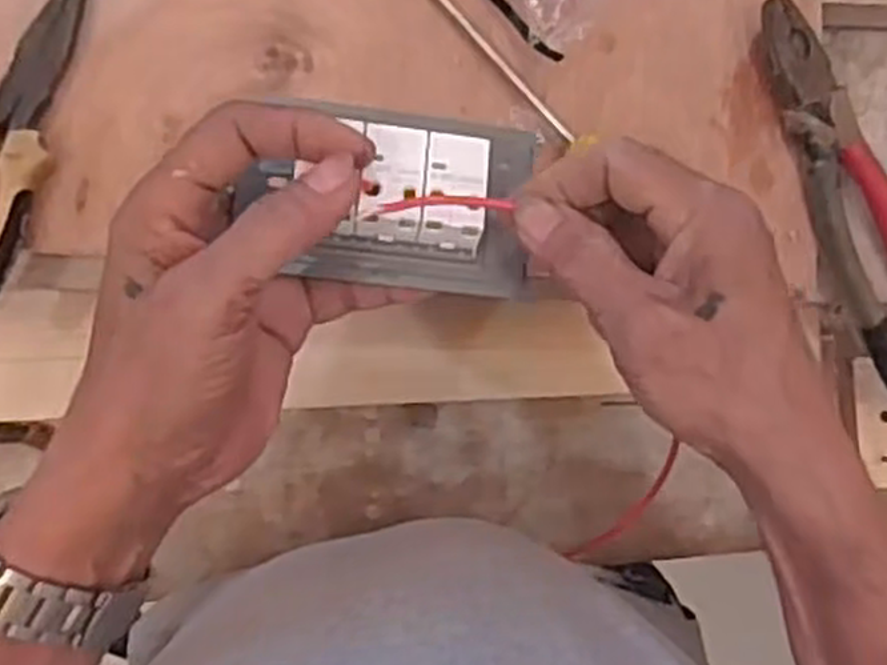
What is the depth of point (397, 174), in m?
0.376
